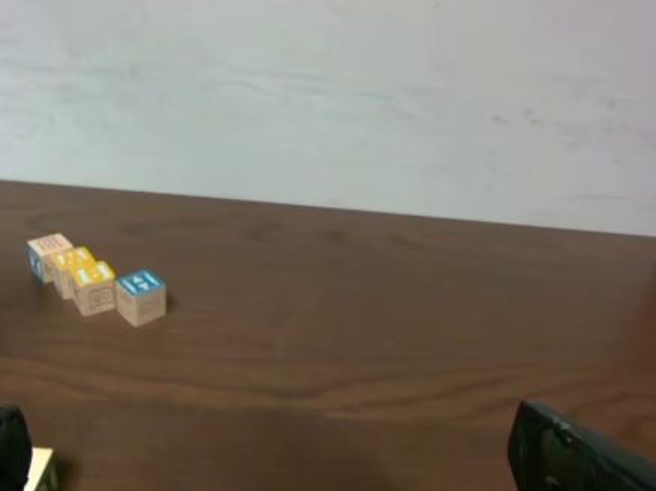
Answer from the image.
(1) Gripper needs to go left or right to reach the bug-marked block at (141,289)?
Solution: That's left.
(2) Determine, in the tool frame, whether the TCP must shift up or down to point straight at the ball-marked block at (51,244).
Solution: Move the gripper down.
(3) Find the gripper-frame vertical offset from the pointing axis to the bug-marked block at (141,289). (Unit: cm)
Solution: It's 10.1 cm down.
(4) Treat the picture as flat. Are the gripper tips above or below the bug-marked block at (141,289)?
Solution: In the picture, the gripper tips are below the bug-marked block at (141,289).
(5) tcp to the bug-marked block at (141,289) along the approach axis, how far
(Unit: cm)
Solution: 26.3 cm along the approach axis.
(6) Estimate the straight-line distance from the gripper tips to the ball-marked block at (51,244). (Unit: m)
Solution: The gap is 0.378 m.
